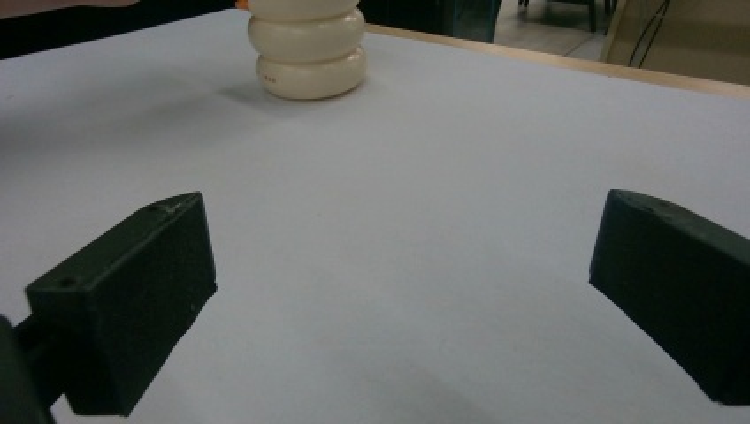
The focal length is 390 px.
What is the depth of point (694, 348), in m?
0.068
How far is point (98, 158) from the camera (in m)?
0.279
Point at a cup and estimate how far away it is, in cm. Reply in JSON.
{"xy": [310, 53], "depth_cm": 31.2}
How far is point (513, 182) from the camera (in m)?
0.231
